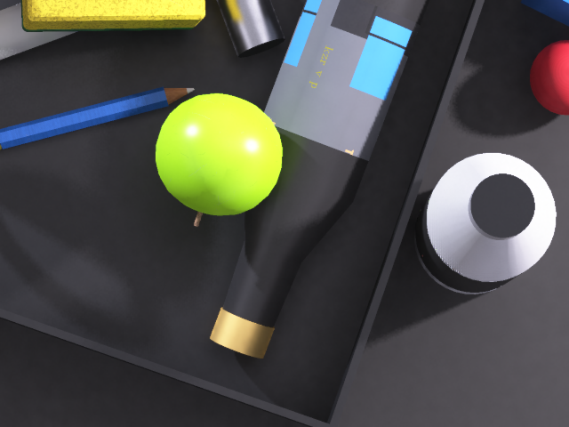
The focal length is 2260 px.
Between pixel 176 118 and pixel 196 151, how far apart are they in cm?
2.4

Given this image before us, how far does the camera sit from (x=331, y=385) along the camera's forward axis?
1.199m

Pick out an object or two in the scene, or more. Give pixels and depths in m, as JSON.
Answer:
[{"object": "bottle", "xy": [319, 149], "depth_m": 1.149}]

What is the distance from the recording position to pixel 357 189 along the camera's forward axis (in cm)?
117.5

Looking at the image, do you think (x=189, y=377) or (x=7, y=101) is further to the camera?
(x=7, y=101)

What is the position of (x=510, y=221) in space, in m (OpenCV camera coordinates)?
(0.105, 0.004, 1.044)

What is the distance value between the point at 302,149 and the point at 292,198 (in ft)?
0.086

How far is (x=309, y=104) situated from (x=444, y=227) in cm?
11.0

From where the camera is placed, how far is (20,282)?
1203 mm

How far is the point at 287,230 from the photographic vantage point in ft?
3.804

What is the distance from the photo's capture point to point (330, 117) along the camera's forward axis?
114.8 centimetres

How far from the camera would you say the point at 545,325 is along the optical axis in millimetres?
1205

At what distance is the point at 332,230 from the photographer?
120.7 centimetres

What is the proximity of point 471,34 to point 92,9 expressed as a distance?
194 mm

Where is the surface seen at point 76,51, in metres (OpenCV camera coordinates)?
(-0.112, -0.087, 1.215)

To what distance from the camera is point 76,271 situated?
120.4 cm

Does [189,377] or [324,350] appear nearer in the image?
[189,377]
